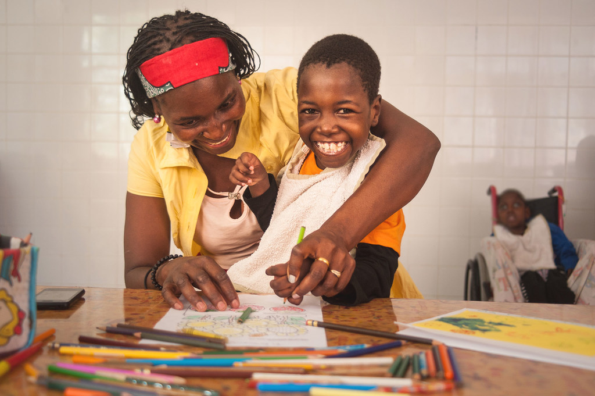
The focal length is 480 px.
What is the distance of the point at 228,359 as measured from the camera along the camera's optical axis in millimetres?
559

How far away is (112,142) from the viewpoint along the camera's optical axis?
10.9 feet

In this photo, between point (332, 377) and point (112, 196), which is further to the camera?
point (112, 196)

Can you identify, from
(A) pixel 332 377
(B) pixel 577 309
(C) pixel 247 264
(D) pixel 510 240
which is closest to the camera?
(A) pixel 332 377

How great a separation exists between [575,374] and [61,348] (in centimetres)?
63

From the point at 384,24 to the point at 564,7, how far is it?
117 centimetres

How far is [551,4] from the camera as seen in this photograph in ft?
10.3

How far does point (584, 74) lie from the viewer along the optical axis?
3.17 m

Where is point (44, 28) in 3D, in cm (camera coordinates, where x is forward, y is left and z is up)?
(329, 174, 116)

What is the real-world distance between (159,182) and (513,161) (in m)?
2.64

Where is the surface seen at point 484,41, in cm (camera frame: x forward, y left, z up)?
(318, -124, 104)

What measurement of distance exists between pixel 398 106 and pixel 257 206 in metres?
2.27

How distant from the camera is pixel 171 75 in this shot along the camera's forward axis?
1.11m

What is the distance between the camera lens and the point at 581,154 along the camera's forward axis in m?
3.19

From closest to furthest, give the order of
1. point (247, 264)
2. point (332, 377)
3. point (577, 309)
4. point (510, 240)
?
1. point (332, 377)
2. point (577, 309)
3. point (247, 264)
4. point (510, 240)

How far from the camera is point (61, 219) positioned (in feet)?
11.1

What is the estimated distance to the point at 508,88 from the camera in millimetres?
3193

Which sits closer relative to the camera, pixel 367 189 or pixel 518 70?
pixel 367 189

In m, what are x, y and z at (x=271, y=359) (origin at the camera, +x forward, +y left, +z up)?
(0.56, 0.03, -0.19)

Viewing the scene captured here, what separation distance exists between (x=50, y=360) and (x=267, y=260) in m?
0.66

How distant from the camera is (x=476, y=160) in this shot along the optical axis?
3.23 metres

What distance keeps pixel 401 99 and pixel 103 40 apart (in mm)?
2071

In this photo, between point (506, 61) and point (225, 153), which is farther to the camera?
point (506, 61)
